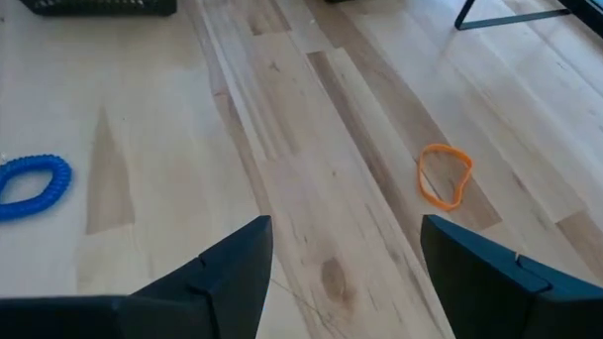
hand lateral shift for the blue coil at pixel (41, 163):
8.5 inches to the left.
